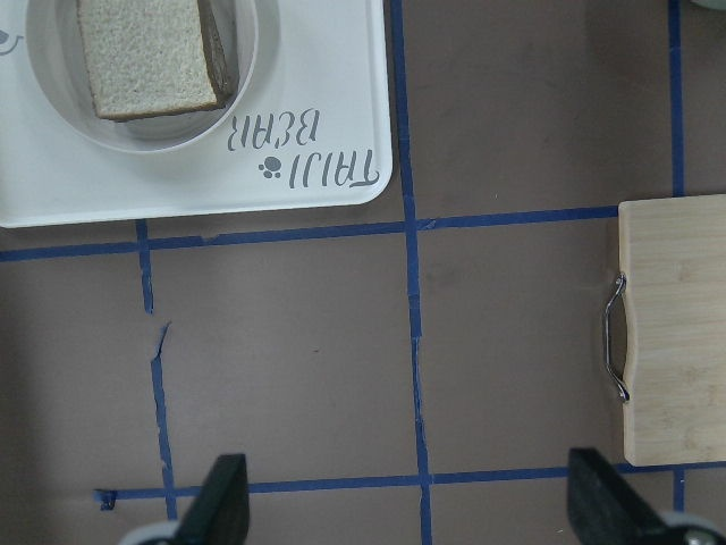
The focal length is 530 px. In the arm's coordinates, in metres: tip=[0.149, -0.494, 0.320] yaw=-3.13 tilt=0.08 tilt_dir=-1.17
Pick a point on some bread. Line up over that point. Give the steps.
Bread: pixel (154, 53)
Where the gripper would land: (390, 322)
Error right in the image ≈ -0.186 m
Error up in the image ≈ 0.228 m
Image right, in the arm's axes = (cos(yaw), sin(yaw)) = (cos(-3.13), sin(-3.13)) = (-1.000, -0.012)
Image up, in the arm's axes = (-sin(yaw), cos(yaw)) = (0.012, -1.000)
Move = error right * image right + error up * image up = -0.186 * (-1.000, -0.012) + 0.228 * (0.012, -1.000) = (0.189, -0.226) m
Target = tip + move = (0.149, -0.494) + (0.189, -0.226) = (0.338, -0.720) m
Distance to move = sqrt(0.189^2 + (-0.226)^2) = 0.295 m
Already lined up (within 0.02 m)? 0.295 >= 0.02, so no
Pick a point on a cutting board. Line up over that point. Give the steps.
Cutting board: pixel (672, 237)
Where the gripper would land: (390, 322)
Error right in the image ≈ 0.245 m
Error up in the image ≈ 0.071 m
Image right, in the arm's axes = (cos(yaw), sin(yaw)) = (cos(-3.13), sin(-3.13)) = (-1.000, -0.012)
Image up, in the arm's axes = (-sin(yaw), cos(yaw)) = (0.012, -1.000)
Move = error right * image right + error up * image up = 0.245 * (-1.000, -0.012) + 0.071 * (0.012, -1.000) = (-0.244, -0.074) m
Target = tip + move = (0.149, -0.494) + (-0.244, -0.074) = (-0.095, -0.568) m
Distance to move = sqrt((-0.244)^2 + (-0.074)^2) = 0.255 m
Already lined up (within 0.02 m)? 0.255 >= 0.02, so no
